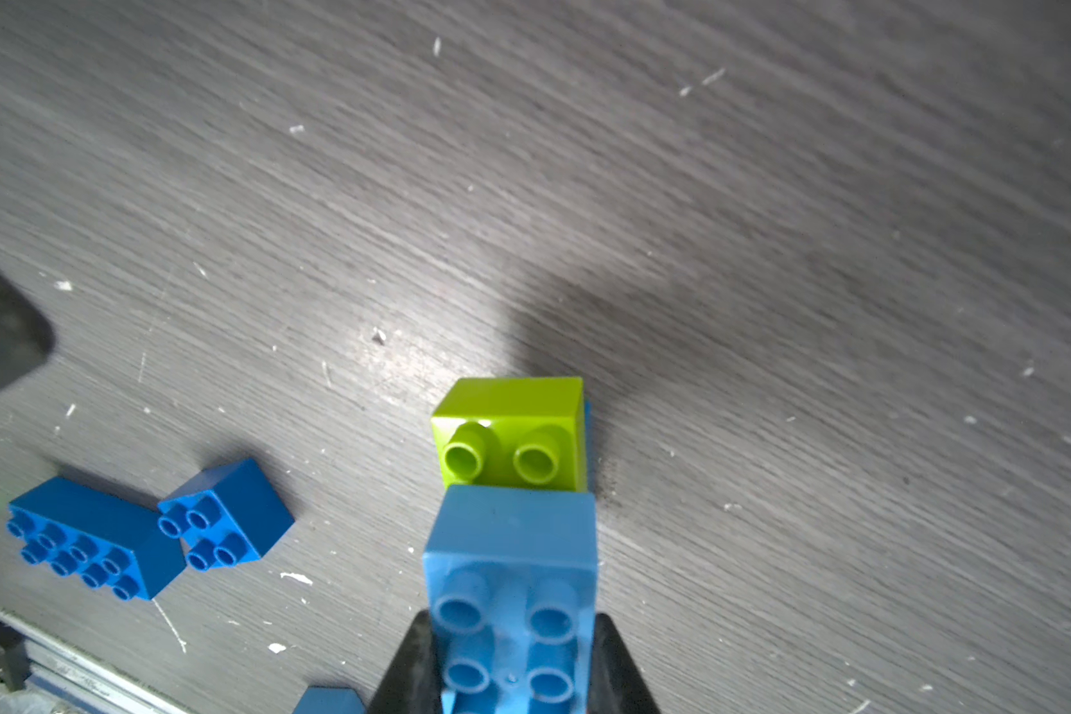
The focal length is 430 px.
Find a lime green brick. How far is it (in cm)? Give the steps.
Pixel: (508, 413)
Endpoints: (434, 436), (584, 434)
Size in pixels = √((584 − 434)² + (436 − 434)²) = 150 px
Real size ≈ 3.1 cm
Distance = focal length × real size / size in pixels = 430 × 3.1 / 150 = 8.9 cm
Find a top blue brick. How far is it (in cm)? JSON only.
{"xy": [511, 532], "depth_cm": 7.8}
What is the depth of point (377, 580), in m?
0.181
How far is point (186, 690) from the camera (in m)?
0.268
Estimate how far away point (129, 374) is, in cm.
16.3
